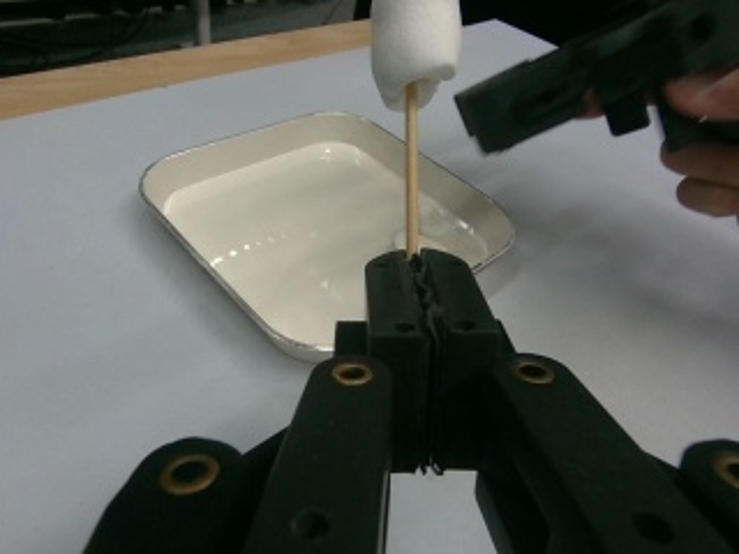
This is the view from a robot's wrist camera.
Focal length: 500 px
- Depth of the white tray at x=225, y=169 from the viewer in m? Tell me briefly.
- I'd estimate 0.284 m.
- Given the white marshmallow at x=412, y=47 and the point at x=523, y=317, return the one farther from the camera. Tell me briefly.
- The point at x=523, y=317 is further.
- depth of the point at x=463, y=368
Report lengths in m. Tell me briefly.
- The depth is 0.077 m.
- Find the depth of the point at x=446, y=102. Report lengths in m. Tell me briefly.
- It's 0.396 m away.
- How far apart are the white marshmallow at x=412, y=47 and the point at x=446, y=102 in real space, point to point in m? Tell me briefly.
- approx 0.272 m
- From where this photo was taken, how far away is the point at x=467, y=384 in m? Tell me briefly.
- It's roughly 0.078 m from the lens.
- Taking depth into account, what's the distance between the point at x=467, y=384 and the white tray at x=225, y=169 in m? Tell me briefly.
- Close to 0.241 m.
